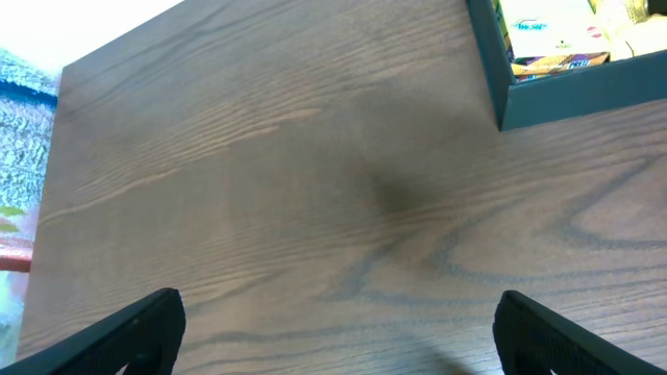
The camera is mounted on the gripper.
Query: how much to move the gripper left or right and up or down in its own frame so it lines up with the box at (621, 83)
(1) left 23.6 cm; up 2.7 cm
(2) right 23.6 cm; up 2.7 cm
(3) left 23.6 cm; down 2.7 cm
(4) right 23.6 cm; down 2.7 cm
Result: 2
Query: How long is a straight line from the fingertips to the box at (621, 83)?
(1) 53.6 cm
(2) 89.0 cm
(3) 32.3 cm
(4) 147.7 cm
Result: 3
